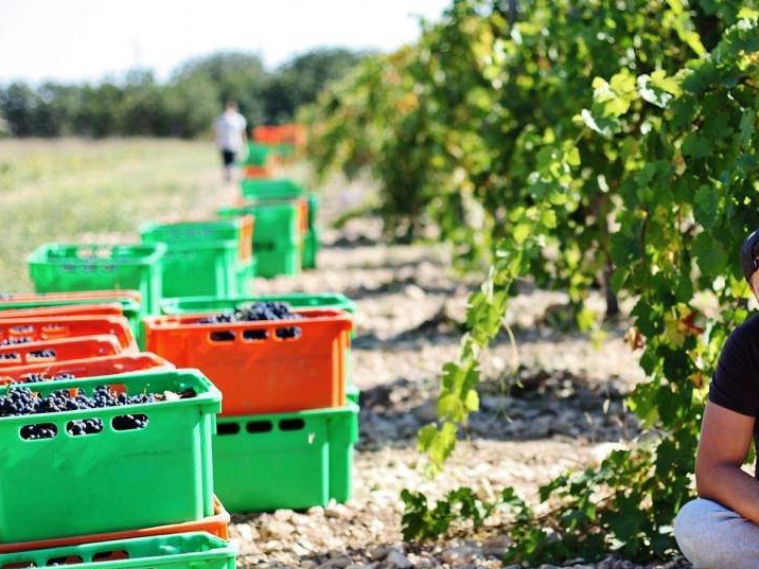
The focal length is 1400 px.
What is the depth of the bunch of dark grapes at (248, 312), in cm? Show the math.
Edge pixels: (201, 319), (297, 315)
Physical size ≈ 35.0 cm
Apparent size = √((297 − 201)² + (319 − 315)²) = 96 px
Depth = focal length × physical size ÷ apparent size = 1400 × 35.0 ÷ 96 = 510.4 cm
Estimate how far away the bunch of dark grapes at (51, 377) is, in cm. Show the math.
Edge pixels: (21, 378), (75, 377)
Physical size ≈ 15.6 cm
Apparent size = √((75 − 21)² + (378 − 377)²) = 54 px
Depth = focal length × physical size ÷ apparent size = 1400 × 15.6 ÷ 54 = 404.4 cm
